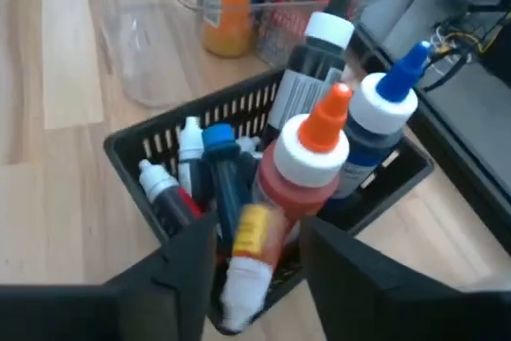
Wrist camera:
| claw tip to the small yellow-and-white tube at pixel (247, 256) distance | 0.022m |
